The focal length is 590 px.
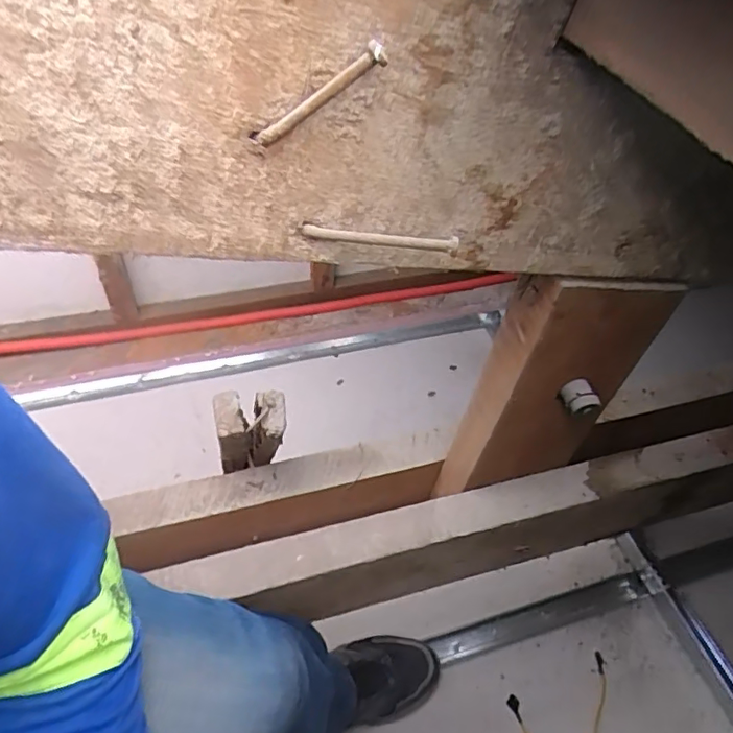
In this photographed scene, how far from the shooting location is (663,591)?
1011 mm

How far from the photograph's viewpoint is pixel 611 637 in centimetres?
97.8

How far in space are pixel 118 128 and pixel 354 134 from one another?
0.312 feet

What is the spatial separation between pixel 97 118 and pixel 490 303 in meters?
1.289

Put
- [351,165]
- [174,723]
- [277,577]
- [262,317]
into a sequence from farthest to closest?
[262,317] > [277,577] > [174,723] > [351,165]

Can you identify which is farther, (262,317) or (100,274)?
(262,317)

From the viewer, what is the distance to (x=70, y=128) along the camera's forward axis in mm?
218

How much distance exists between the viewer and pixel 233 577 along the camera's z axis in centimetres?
49.9

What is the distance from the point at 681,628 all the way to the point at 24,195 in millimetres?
1119

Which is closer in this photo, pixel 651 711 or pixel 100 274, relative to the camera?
pixel 651 711

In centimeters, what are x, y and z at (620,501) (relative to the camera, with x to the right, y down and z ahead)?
(26.1, 13.9, 60.0)

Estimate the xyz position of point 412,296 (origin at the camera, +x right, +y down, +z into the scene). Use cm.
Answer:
(11.3, -17.1, 142.3)

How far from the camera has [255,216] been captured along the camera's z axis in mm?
268

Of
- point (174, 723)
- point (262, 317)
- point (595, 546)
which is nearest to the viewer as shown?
point (174, 723)

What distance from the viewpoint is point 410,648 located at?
855 millimetres

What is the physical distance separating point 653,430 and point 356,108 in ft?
1.900

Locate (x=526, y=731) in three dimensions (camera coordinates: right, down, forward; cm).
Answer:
(23.7, 54.0, 86.7)

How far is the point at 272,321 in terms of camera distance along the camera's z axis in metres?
1.335

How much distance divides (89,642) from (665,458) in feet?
1.845

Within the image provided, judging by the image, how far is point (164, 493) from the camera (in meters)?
0.564

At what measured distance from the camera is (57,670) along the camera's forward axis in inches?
11.04

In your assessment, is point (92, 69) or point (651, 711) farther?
point (651, 711)

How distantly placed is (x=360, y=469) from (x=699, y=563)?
2.709 ft
